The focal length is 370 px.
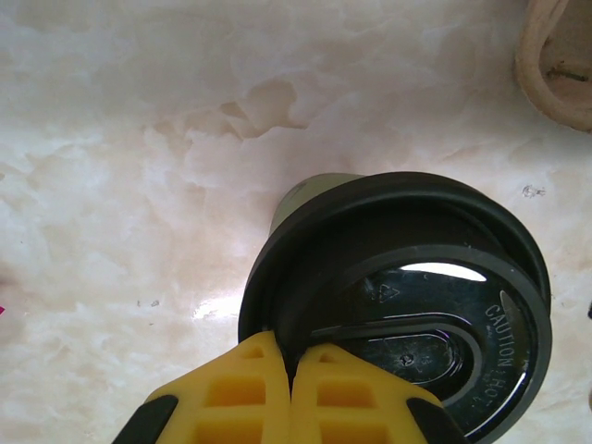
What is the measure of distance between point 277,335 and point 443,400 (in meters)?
0.05

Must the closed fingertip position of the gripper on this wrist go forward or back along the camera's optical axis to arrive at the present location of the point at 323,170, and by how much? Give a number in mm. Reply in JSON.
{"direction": "forward", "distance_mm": 108}

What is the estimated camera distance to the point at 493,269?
8.2 centimetres

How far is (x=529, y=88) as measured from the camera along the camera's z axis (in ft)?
0.51

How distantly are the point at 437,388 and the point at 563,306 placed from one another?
19.2cm

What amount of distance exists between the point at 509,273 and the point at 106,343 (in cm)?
22.2

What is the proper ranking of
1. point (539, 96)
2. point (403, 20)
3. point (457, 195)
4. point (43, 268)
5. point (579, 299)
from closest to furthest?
1. point (457, 195)
2. point (539, 96)
3. point (403, 20)
4. point (43, 268)
5. point (579, 299)

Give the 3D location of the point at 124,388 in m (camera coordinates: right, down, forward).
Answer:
(-0.105, 0.104, 0.229)

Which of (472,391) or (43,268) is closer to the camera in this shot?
(472,391)

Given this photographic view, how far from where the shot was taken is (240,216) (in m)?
0.21

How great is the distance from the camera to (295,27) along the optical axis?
7.17 inches

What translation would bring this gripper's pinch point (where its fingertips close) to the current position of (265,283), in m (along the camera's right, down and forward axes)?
(-0.007, -0.019, 0.002)

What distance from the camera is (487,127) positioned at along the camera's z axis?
20.0 centimetres

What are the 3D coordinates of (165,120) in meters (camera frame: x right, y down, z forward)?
(-0.065, -0.055, 0.190)

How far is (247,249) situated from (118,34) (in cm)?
12.8

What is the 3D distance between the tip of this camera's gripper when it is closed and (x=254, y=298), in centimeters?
1.8

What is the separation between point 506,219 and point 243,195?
138 millimetres

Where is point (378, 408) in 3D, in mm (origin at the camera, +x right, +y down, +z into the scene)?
(15, 31, 62)

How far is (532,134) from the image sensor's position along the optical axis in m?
0.20

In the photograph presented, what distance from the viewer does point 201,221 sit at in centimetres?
20.5

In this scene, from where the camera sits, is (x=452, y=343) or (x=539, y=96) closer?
(x=452, y=343)

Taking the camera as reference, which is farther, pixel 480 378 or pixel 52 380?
pixel 52 380

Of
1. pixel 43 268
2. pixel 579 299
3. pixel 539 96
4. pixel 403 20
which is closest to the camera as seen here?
pixel 539 96

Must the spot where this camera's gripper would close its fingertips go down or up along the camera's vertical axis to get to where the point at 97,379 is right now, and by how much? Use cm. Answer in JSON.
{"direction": "down", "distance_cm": 6.3}

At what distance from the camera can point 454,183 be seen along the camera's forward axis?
93 millimetres

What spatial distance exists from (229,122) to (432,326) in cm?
14.6

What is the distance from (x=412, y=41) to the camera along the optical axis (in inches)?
7.35
